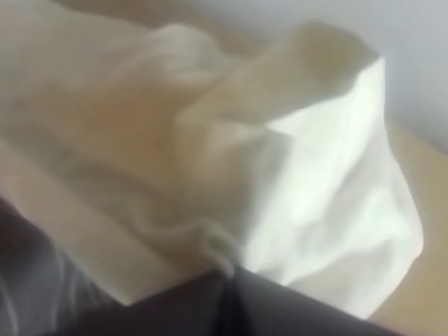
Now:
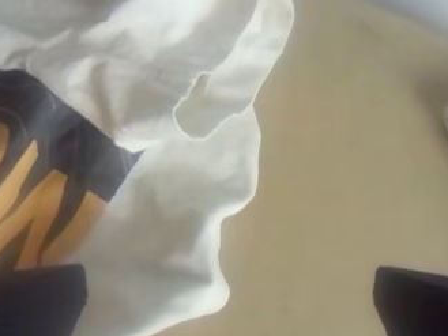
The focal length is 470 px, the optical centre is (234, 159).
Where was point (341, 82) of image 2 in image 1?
out of view
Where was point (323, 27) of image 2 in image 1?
[432, 215]
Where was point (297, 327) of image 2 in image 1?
out of view
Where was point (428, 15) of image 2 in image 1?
out of view
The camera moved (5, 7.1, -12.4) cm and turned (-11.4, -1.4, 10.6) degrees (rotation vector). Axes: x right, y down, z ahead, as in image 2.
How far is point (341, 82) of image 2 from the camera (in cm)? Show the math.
Match in image 1: out of view, so can't triangulate
Depth ≈ 35.7 cm
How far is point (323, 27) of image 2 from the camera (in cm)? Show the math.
Match in image 1: (432, 215)
Lens distortion: too large to triangulate
Depth ≈ 38.6 cm
